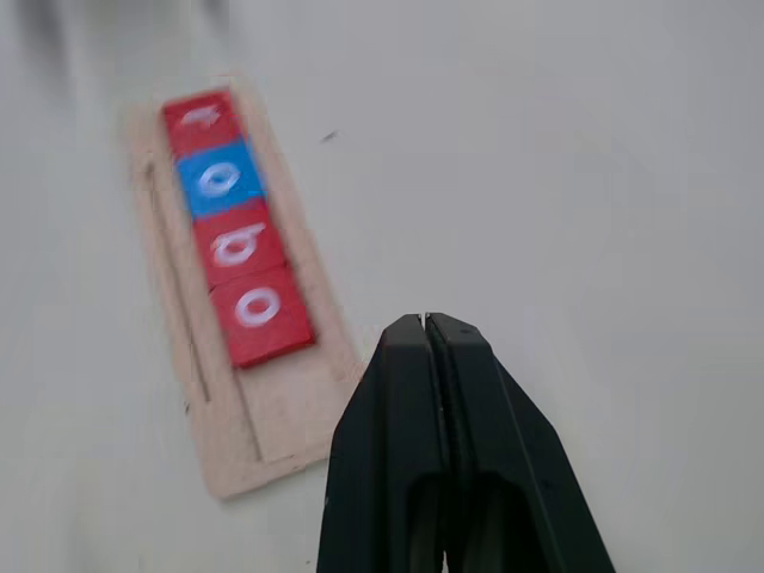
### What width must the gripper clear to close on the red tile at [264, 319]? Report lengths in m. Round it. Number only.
0.03

